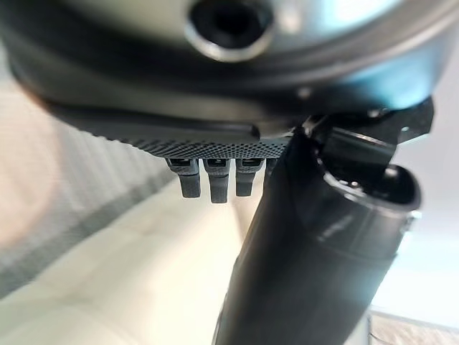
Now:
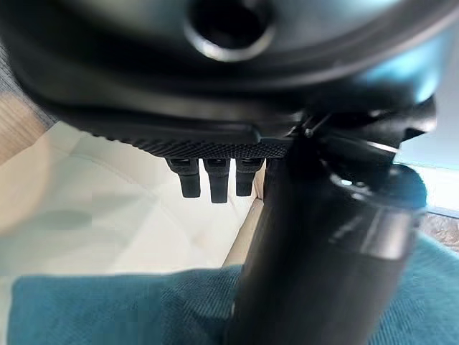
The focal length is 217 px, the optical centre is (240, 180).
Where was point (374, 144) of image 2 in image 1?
moved
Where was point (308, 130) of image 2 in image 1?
on the gripper
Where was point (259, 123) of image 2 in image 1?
on the gripper
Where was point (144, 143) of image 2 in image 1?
on the gripper
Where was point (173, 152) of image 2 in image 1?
on the gripper
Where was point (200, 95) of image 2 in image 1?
on the gripper
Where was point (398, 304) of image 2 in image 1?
out of view
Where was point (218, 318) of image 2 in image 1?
out of view
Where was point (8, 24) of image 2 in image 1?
on the gripper
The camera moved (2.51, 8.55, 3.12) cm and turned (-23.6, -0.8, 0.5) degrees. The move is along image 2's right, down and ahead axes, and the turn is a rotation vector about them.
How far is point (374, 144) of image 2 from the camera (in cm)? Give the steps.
Same point in image 1: it moved, so can't triangulate
Estimated depth ≈ 6.1 cm
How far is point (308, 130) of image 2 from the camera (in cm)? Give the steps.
Same point in image 1: it moves with the camera, so can't triangulate
Estimated depth ≈ 6.7 cm
